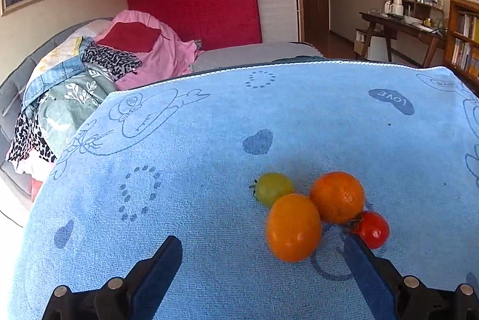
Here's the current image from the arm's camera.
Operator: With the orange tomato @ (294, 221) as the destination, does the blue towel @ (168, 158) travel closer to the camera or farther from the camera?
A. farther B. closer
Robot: B
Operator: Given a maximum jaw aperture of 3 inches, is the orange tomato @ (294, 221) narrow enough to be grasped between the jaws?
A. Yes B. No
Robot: A
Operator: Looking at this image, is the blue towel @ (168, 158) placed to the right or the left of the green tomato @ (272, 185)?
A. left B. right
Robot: A
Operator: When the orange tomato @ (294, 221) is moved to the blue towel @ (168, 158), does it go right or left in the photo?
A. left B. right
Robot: A
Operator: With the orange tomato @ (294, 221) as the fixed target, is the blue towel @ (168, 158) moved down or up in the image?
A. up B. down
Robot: B
